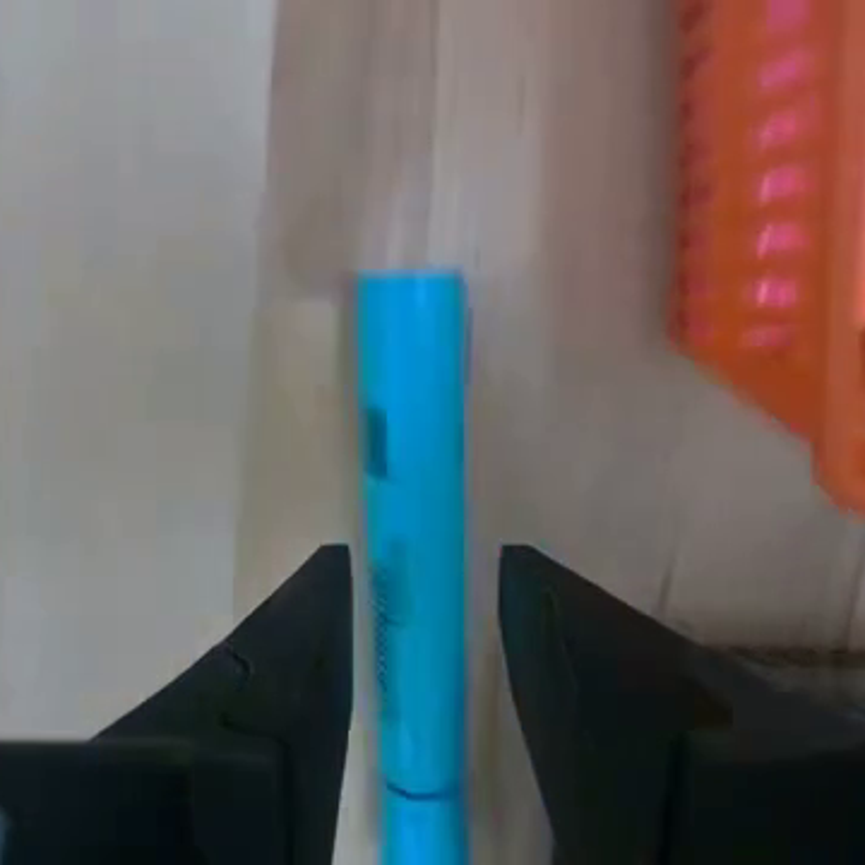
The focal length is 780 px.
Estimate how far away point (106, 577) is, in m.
0.14
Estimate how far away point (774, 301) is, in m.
0.10
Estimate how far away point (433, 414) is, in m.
0.13
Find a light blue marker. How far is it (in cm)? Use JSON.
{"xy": [409, 299], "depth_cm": 12.2}
